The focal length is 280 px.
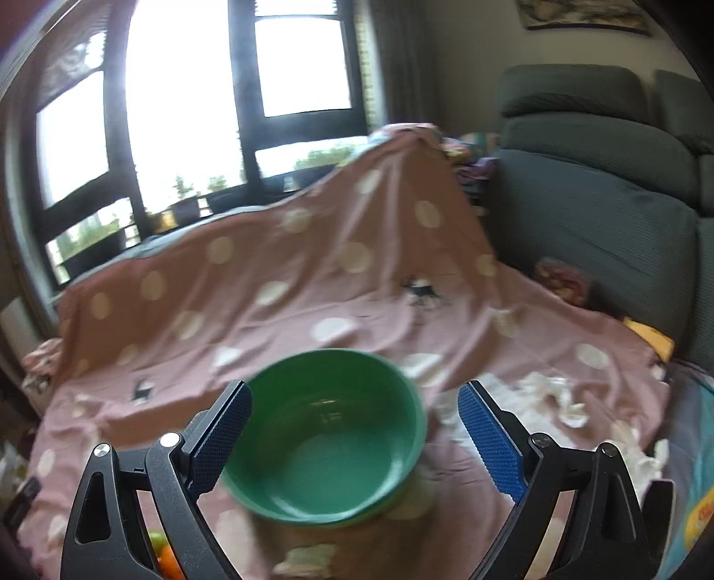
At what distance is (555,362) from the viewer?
13.57 inches

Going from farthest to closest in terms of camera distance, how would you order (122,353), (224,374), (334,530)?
(122,353) → (224,374) → (334,530)

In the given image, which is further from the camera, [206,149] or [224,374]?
[206,149]

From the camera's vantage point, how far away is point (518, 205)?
0.555 meters

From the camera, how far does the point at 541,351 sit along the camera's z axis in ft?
1.220

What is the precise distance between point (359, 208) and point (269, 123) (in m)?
0.843

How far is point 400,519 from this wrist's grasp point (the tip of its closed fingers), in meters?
0.179

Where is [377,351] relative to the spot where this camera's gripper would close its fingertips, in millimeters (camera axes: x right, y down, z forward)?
(31, 31, 281)

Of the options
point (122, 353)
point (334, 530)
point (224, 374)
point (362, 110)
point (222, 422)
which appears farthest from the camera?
point (362, 110)

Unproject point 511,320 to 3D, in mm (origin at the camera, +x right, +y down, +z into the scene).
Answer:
(282, 26, 443)

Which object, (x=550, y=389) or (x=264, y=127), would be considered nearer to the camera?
(x=550, y=389)

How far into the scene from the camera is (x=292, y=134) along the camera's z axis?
3.589 ft

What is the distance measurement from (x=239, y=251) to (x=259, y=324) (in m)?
0.202

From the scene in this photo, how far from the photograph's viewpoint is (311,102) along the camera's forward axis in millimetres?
1062

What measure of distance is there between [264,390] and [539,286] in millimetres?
525

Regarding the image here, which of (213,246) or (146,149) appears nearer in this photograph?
(213,246)

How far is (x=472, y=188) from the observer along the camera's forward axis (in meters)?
0.649

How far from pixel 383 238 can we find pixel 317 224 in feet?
0.526

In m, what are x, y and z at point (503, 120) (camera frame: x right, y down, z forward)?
(0.513, -0.647, 0.692)

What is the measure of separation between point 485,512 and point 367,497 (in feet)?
0.385

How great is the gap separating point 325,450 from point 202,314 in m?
0.408

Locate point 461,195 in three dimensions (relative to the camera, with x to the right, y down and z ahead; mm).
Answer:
(244, -258, 569)

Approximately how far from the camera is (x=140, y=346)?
1.604 feet

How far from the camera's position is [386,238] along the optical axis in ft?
1.871

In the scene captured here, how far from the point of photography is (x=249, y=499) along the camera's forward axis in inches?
6.82

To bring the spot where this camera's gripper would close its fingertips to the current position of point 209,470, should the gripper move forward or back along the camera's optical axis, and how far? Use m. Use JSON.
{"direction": "back", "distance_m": 0.063}

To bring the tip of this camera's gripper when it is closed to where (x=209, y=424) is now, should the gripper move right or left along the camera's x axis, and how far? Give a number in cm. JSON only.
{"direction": "left", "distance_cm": 5.0}
